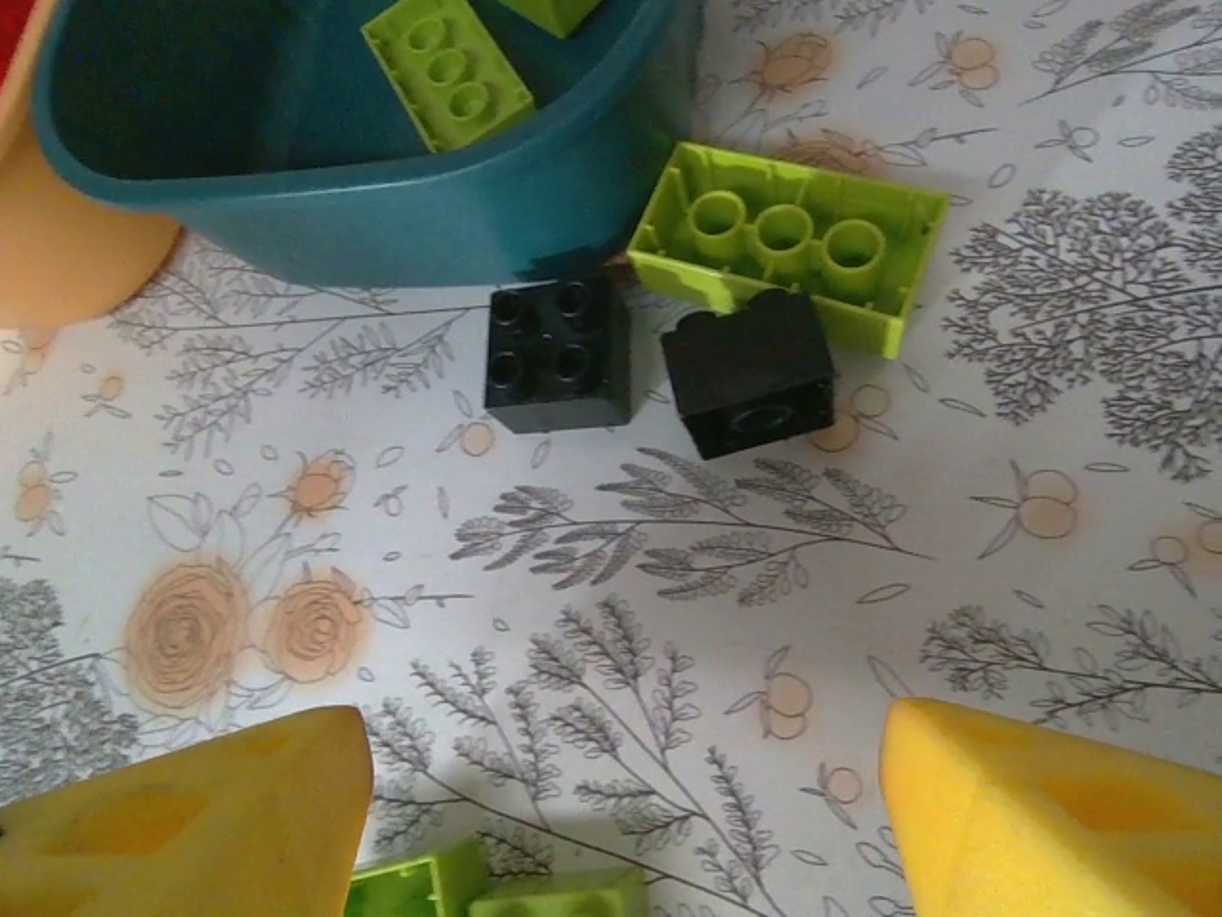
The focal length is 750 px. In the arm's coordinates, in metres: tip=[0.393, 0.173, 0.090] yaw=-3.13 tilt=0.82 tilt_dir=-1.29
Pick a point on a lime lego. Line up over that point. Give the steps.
Lime lego: pixel (793, 239)
Going straight down, the gripper lands at: (716, 732)
Error right in the image ≈ 0.027 m
Error up in the image ≈ 0.107 m
Image right, in the arm's axes = (cos(yaw), sin(yaw)) = (cos(-3.13), sin(-3.13)) = (-1.000, -0.012)
Image up, in the arm's axes = (-sin(yaw), cos(yaw)) = (0.012, -1.000)
Move = error right × image right + error up × image up = 0.027 × (-1.000, -0.012) + 0.107 × (0.012, -1.000) = (-0.026, -0.107) m
Goal = tip + move = (0.393, 0.173) + (-0.026, -0.107) = (0.367, 0.066) m
Length of the move = √((-0.026)² + (-0.107)²) = 0.110 m
Lined up before the move (within 0.02 m)? 0.110 ≥ 0.02, so no
